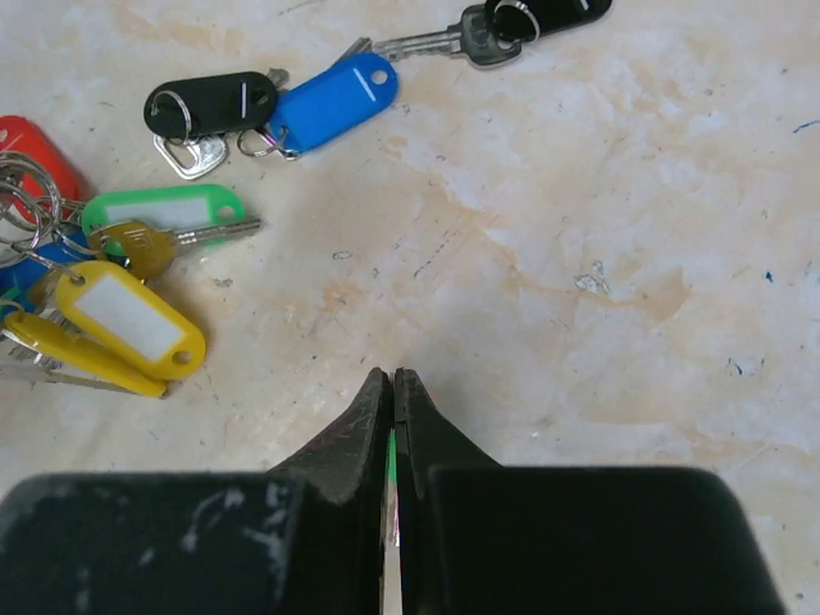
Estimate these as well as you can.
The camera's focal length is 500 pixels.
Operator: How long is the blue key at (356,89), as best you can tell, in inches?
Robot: Maybe 1.9 inches.
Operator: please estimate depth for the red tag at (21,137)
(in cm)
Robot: About 17.7 centimetres.
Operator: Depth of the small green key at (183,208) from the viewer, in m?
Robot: About 0.164 metres.
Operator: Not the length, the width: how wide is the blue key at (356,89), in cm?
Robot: I'd say 2.2 centimetres.
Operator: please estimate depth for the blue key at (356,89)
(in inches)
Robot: Maybe 7.0 inches.
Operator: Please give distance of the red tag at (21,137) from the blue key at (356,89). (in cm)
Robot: approx 12.1 centimetres
